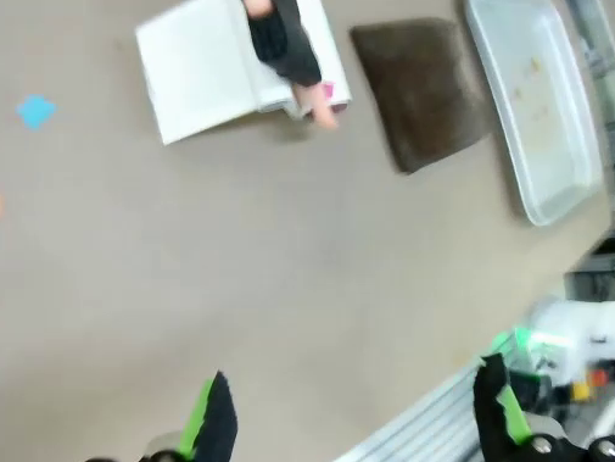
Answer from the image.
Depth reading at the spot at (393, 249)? It's about 46.0 cm away.
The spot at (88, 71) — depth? 30.9 cm, roughly.
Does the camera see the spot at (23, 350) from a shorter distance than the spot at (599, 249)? Yes.
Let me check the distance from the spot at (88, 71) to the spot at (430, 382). I get 47.3 cm.
